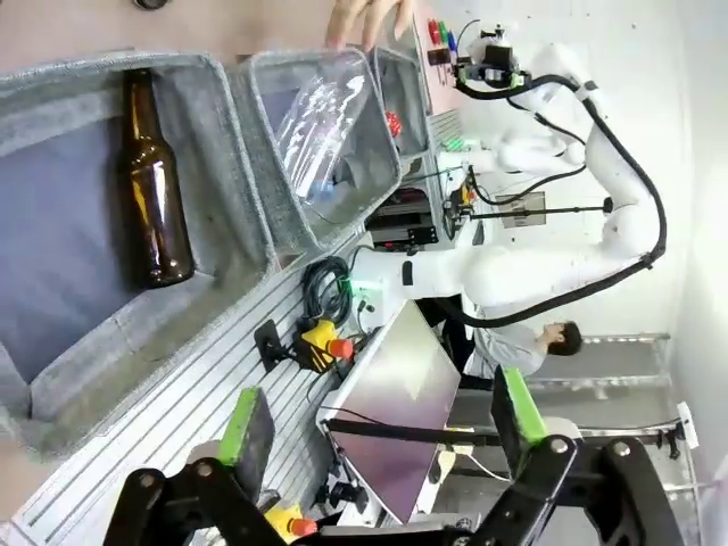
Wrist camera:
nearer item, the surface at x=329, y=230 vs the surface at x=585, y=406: The surface at x=329, y=230.
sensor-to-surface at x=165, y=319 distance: 346 mm.
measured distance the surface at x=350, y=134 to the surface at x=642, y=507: 643 mm.
